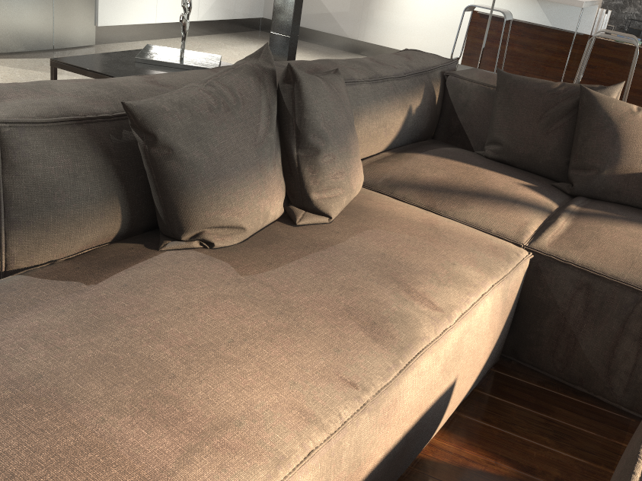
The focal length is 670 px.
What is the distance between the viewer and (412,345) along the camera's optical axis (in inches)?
50.9

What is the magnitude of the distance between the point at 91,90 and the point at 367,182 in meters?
0.92

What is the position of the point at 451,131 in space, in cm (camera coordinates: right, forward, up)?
(54, 273, 45)

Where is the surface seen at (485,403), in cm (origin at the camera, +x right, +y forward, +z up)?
(45, 181, -45)

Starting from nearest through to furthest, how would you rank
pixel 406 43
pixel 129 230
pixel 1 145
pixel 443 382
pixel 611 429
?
pixel 1 145, pixel 443 382, pixel 129 230, pixel 611 429, pixel 406 43

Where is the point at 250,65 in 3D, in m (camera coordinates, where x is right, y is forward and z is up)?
(-0.17, 1.60, 0.42)

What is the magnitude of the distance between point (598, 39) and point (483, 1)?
3.76 feet

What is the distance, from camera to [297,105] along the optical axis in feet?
5.26

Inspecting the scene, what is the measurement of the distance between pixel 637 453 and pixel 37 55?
459 centimetres

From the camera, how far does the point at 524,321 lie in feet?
6.17

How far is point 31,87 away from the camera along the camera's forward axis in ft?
4.66

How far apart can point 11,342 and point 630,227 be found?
1.66 m

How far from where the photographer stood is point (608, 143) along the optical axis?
2.18 m

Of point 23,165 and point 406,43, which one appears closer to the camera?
point 23,165

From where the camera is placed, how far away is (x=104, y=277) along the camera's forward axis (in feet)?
4.35

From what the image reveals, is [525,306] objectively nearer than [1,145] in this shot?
No

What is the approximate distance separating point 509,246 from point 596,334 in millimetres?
330

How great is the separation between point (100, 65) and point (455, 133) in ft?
4.49

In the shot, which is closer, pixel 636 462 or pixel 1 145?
pixel 636 462

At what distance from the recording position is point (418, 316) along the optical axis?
138 centimetres

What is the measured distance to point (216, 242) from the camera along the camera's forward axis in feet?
4.82

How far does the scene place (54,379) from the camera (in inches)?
40.5

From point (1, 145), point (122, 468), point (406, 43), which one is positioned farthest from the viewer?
point (406, 43)
